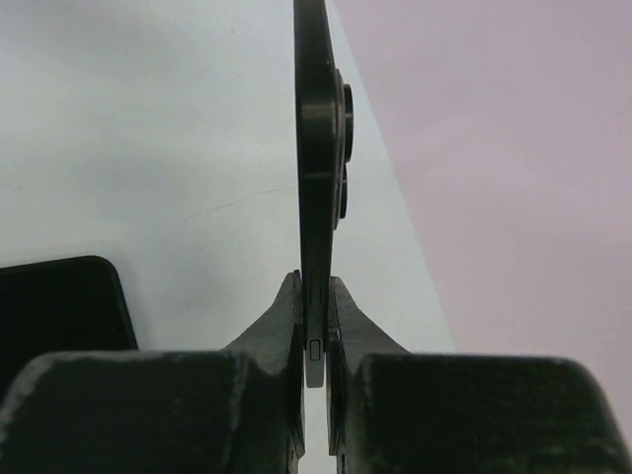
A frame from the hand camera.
How far apart, point to point, are the spot at pixel (134, 284) and the dark phone at (316, 148) (centimetres)? No need to be exact. Write numbers in words.
=> Twenty-two centimetres
At what distance from the camera does the spot at pixel (34, 250) appear (centimetres)? No need to be exact. Write numbers in words.
=> Twenty-two centimetres
By what amount is the spot at pixel (261, 150) deeper than the dark phone at (316, 148) (centimetres)? No need to be exact. Write numbers in words.
=> Thirty-one centimetres
Estimate the distance from the camera to the spot at pixel (165, 293). Use centimetres. No need to be exact. Write numbers in words.
=> Twenty-six centimetres
Which is farther away in this picture, the spot at pixel (134, 284) or the spot at pixel (533, 271)?
=> The spot at pixel (533, 271)
Depth to the spot at pixel (186, 281), please. Use centimetres. No need to be exact. Write numbers in words.
=> Twenty-eight centimetres
Say the depth of the spot at pixel (351, 193). Use centimetres. No need to be exact. Write numbers in words.
=> Forty-seven centimetres
Can you measure the spot at pixel (186, 281) to the spot at pixel (261, 150) (centimetres)? No need to be exact. Write numbers in words.
=> Sixteen centimetres
